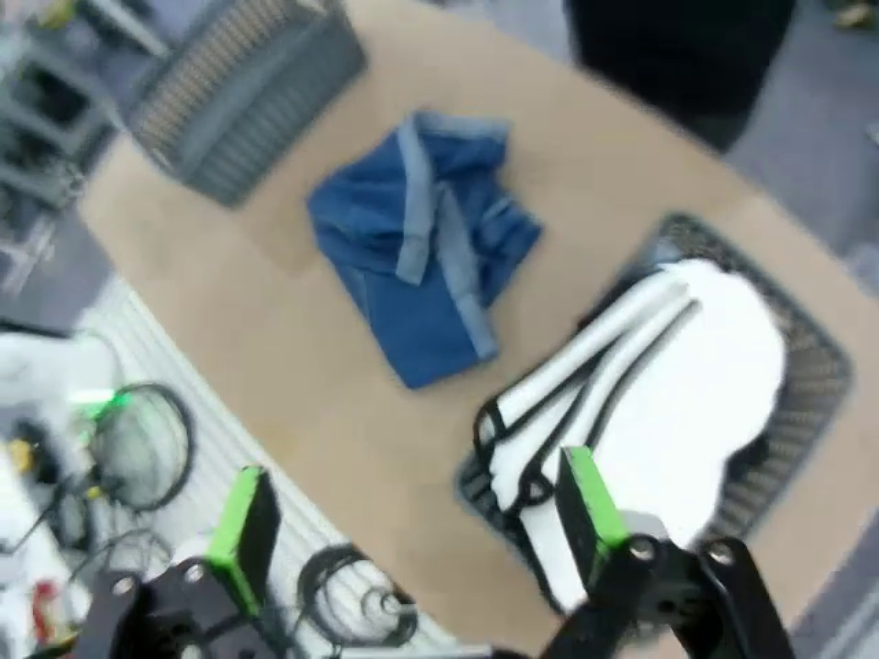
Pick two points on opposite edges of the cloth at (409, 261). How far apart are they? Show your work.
Physical span ≈ 19.7 cm
Edges: (352, 296), (511, 199)
Apparent span = √((511 − 352)² + (296 − 199)²) = 186 px
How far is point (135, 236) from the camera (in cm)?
65.0
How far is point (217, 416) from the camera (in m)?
0.733
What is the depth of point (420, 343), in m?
0.496
